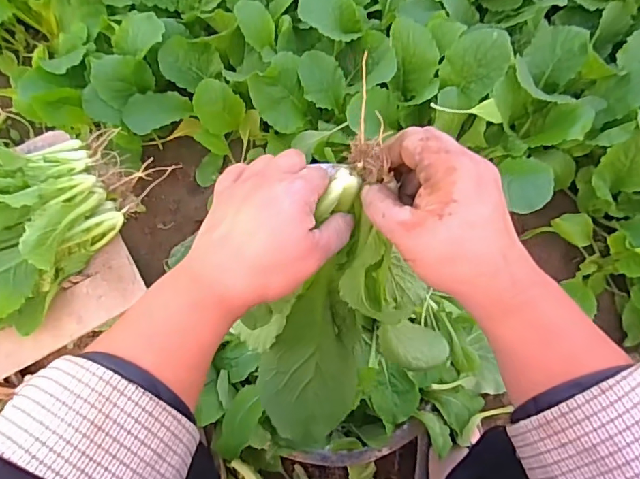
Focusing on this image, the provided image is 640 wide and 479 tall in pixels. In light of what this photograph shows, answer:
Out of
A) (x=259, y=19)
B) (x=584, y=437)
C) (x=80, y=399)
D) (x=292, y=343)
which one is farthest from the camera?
(x=259, y=19)

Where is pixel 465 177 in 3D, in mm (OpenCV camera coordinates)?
(80, -34, 268)

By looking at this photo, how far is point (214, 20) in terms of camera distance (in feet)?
2.618

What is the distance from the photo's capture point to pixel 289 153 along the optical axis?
1.054ft

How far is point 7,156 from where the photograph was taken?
0.507 meters

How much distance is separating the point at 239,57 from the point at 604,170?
628mm

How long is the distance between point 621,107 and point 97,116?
2.696 feet

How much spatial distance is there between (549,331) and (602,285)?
2.032 ft

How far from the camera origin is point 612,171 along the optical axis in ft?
2.572

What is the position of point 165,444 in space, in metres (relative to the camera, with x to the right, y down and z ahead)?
(-0.080, 0.106, 0.239)

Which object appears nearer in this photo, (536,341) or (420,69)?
(536,341)

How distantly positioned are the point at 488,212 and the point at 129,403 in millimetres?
218

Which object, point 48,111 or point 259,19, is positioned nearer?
point 48,111

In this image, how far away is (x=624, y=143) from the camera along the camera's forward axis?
2.400ft

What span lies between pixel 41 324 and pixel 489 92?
0.690 meters

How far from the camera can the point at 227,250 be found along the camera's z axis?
0.890 feet

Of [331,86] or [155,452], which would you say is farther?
[331,86]

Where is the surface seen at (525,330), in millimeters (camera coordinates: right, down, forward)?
(112, 50, 265)

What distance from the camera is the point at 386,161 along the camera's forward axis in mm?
306

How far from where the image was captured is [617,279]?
0.793 meters

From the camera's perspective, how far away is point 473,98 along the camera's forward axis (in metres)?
0.756

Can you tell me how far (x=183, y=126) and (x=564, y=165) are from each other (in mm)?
671

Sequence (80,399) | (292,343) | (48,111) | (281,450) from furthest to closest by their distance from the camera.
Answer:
(48,111) → (281,450) → (292,343) → (80,399)
